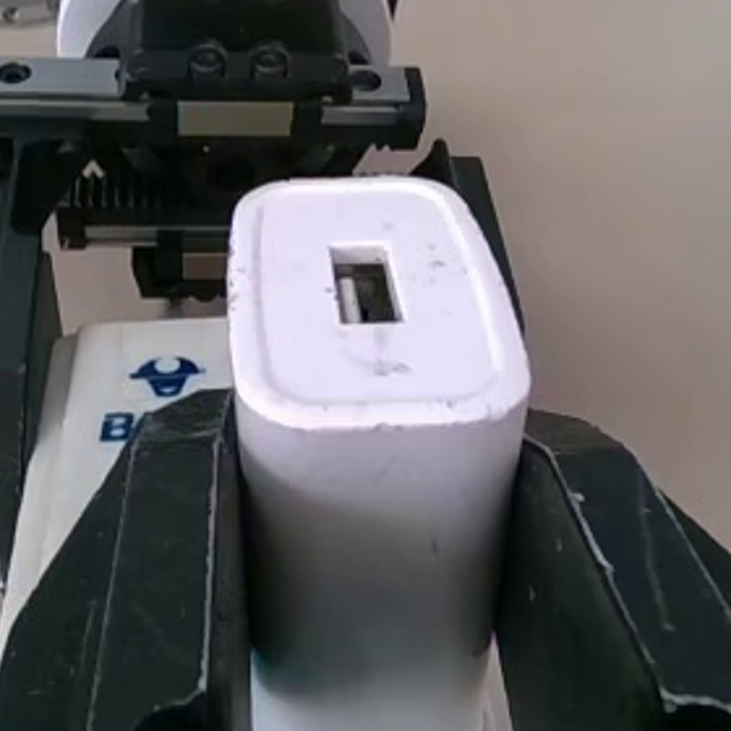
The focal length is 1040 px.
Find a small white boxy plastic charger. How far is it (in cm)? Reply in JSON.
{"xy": [377, 489], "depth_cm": 7.9}
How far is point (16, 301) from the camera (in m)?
0.16
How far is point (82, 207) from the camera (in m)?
0.19
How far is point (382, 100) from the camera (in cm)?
17.1
